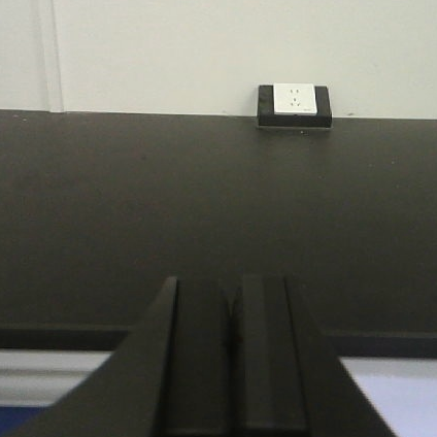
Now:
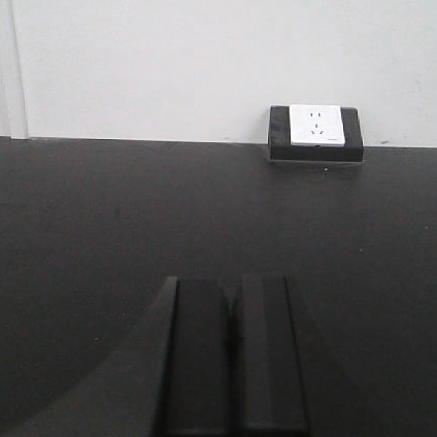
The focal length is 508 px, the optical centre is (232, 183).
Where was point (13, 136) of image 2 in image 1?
[52, 110]
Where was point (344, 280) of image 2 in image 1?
[306, 193]
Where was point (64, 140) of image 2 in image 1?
[93, 113]
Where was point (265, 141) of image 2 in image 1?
[254, 114]
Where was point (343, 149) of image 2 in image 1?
[316, 117]
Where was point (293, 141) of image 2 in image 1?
[276, 111]
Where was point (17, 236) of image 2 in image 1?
[75, 170]
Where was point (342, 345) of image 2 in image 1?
[300, 222]
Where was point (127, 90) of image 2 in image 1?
[144, 72]
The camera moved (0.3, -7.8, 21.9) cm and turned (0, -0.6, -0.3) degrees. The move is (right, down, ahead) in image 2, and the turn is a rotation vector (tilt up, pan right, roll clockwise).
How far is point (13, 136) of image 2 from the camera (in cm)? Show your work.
Same point in image 1: (52, 110)
Lens distortion: small
Corrected for the turn = (52, 110) rotated by (0, 0.6, 0.3) degrees = (58, 109)
Disparity in x = 58 − 13 = 45 px
Pixels from centre = 58 − 232 = -174 px
Depth = (focal length × move right − pixels from centre × move ahead) ÷ disparity = (508 × 0.3 − (-174) × 21.9) ÷ 45 = (152.4 − (-3810.6)) ÷ 45 = 3963 ÷ 45 = 88.1 cm
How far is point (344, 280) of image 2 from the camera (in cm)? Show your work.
Same point in image 1: (306, 193)
Lens distortion: small
Corrected for the turn = (306, 193) rotated by (0, 0.6, 0.3) degrees = (311, 193)
Disparity in y = 193 − 280 = -87 px
Pixels from centre = 193 − 183 = 10 px
Depth = (focal length × move down − pixels from centre × move ahead) ÷ disparity = (508 × (-7.8) − 10 × 21.9) ÷ (-87) = (-3962.4 − 219) ÷ (-87) = -4181.4 ÷ (-87) = 48.1 cm
